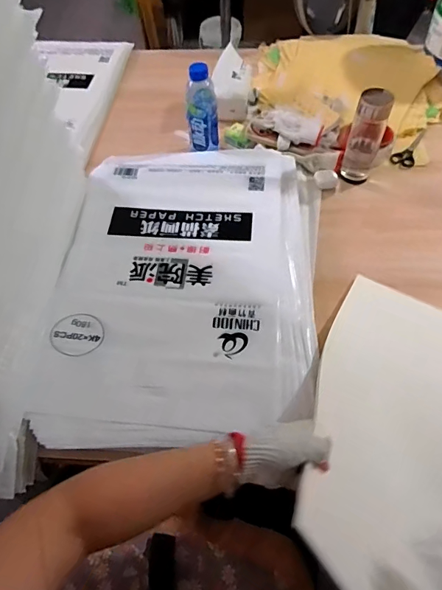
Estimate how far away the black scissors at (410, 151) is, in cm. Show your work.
Opposite edges: (389, 160), (425, 132)
Physical span across the view ≈ 11.0 cm
Apparent span = √((425 − 389)² + (160 − 132)²) = 46 px
Focal length ≈ 420 px
Distance from the camera = focal length × physical span ÷ apparent span = 420 × 11.0 ÷ 46 = 100.4 cm
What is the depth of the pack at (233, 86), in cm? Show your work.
Opposite edges: (230, 42), (230, 121)
Physical span across the view ≈ 19.6 cm
Apparent span = 121 − 42 = 79 px
Distance from the camera = focal length × physical span ÷ apparent span = 420 × 19.6 ÷ 79 = 104.2 cm
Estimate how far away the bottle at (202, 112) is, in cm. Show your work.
Opposite edges: (197, 61), (204, 151)
Physical span across the view ≈ 19.6 cm
Apparent span = √((204 − 197)² + (151 − 61)²) = 90 px
Distance from the camera = focal length × physical span ÷ apparent span = 420 × 19.6 ÷ 90 = 91.5 cm
